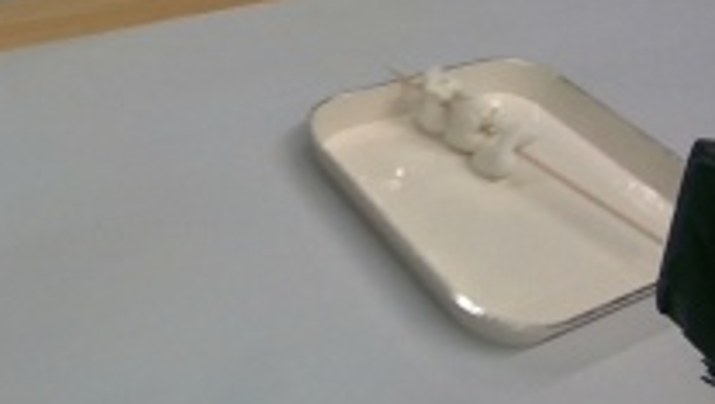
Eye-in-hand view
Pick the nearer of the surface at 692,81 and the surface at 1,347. The surface at 1,347.
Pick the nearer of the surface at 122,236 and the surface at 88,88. The surface at 122,236.
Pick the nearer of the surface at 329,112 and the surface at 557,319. The surface at 557,319.
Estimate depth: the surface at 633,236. About 13.8 in.
